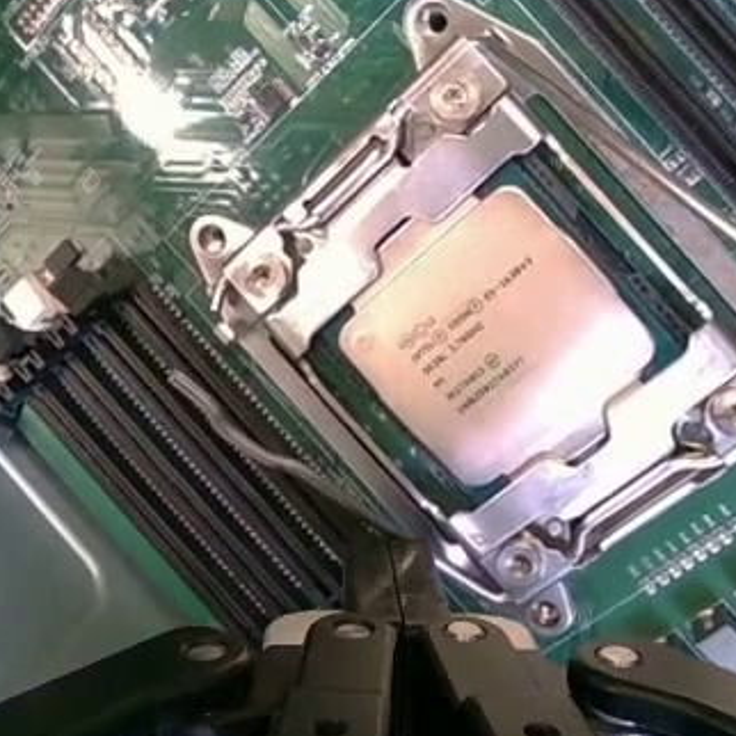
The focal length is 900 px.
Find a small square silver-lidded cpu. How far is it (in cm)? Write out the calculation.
Pixel: (499, 341)
Endpoints: (406, 424), (593, 266)
Span in the image = sqrt((593 - 406)**2 + (424 - 266)**2) = 245 px
Actual span ~ 4.2 cm
Distance from the camera = focal length * actual span / span in the image = 900 * 4.2 / 245 = 15.4 cm
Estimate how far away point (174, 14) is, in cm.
16.3
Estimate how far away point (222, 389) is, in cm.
17.5
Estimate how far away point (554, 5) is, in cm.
14.5
